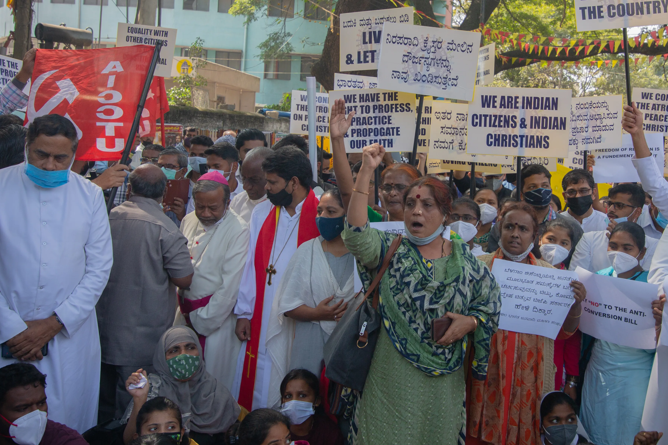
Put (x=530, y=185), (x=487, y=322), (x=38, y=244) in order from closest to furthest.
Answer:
(x=487, y=322), (x=38, y=244), (x=530, y=185)

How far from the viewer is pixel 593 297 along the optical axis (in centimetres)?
382

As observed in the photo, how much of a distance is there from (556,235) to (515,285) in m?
0.98

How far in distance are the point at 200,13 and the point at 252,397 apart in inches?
1432

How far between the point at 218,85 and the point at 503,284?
31.4 m

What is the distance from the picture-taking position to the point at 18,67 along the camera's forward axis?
298 inches

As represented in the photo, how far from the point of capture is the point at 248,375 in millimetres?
4717

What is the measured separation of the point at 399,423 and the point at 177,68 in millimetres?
26142

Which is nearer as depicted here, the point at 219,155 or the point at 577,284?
the point at 577,284

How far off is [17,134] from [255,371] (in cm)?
201

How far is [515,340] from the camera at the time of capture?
378 centimetres

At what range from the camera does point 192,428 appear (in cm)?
444

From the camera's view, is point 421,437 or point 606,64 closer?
point 421,437

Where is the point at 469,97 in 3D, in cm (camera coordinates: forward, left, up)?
(533, -100, 92)

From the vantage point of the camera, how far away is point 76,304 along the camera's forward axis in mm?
4067

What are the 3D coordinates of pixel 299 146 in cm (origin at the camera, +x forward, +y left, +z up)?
(720, 33, 75)

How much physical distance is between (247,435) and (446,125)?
13.5 feet

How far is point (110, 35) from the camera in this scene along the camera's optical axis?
130ft

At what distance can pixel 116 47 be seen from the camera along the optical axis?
5.25 m

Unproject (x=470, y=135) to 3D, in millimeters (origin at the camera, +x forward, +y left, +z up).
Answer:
(5778, -1096, 694)

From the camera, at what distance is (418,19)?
14.9m

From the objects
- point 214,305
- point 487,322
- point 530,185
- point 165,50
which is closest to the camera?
point 487,322

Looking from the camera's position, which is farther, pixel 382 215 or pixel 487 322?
pixel 382 215
